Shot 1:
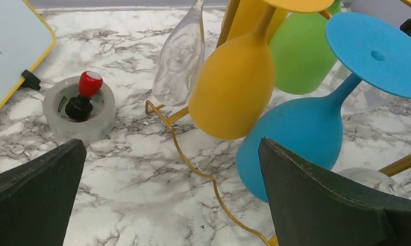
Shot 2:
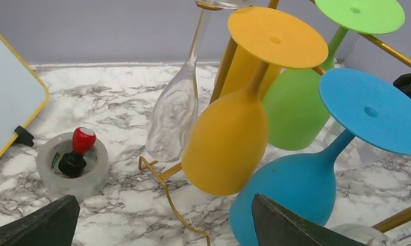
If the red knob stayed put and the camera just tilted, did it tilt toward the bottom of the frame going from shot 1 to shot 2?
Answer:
No
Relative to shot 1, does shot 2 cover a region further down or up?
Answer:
Up
